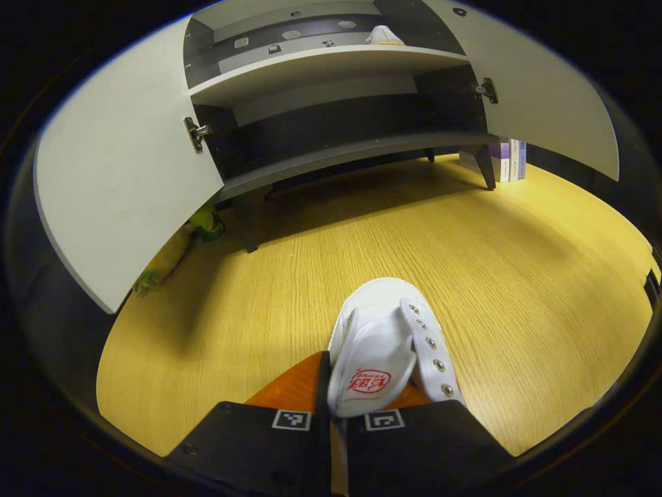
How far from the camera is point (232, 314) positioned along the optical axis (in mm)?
242

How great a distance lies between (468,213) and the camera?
11.47 inches

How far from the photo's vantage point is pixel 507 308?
0.505 feet

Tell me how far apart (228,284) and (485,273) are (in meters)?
0.333

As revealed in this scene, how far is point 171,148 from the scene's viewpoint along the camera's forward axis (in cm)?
16.5

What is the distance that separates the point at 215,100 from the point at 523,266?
1.889ft

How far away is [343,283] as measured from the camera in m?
0.244

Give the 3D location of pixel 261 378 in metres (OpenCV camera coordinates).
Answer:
(-0.066, 0.136, 0.164)

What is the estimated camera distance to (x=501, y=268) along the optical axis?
0.194 metres

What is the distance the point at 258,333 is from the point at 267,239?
20.0 centimetres

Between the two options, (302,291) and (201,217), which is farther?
(201,217)

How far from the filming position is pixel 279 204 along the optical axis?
19.35 inches

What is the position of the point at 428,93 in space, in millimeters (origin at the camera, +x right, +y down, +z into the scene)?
(236, -434, 372)

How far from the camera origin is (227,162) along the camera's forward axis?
0.327 meters

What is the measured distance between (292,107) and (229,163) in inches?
10.07

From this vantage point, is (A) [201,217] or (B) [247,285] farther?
(A) [201,217]

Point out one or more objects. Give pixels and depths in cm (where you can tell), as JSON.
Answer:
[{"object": "wooden floor", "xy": [516, 276], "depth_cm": 17.7}, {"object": "red-logoed white shoe", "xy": [383, 344]}]

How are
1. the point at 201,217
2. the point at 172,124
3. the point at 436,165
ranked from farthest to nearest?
the point at 436,165 > the point at 201,217 > the point at 172,124
